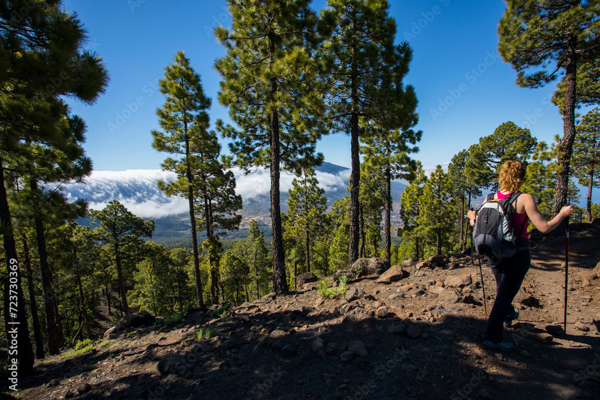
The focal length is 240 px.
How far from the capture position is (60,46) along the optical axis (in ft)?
16.1

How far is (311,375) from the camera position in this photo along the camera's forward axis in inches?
138

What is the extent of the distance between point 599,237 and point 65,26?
15375 millimetres

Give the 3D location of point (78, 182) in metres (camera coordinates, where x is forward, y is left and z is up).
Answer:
(7.45, 6.96, 0.55)

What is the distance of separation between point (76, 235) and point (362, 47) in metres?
23.0

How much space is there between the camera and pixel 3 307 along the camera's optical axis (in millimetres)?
15305

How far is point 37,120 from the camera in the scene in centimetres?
507

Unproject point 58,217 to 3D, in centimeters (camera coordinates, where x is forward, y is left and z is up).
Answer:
(709, 723, -54)

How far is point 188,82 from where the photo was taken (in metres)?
13.0

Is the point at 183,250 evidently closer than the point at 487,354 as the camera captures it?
No

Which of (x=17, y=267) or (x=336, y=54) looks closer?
(x=17, y=267)

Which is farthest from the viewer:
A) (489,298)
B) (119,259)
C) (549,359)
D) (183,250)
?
(183,250)

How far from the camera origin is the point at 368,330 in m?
4.41

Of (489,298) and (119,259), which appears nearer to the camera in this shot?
(489,298)

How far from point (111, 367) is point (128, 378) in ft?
4.14

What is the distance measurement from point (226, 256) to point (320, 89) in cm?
2651

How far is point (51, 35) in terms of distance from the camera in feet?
16.1

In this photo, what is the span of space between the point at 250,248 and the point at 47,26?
31.5 metres

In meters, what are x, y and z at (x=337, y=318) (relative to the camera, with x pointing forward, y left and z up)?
(5.20, -0.82, -2.59)

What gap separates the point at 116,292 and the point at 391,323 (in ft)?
195

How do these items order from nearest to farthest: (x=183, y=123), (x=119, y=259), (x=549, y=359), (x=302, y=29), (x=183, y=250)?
(x=549, y=359) < (x=302, y=29) < (x=183, y=123) < (x=119, y=259) < (x=183, y=250)

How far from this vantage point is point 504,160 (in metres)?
22.9

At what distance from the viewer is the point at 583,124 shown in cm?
1905
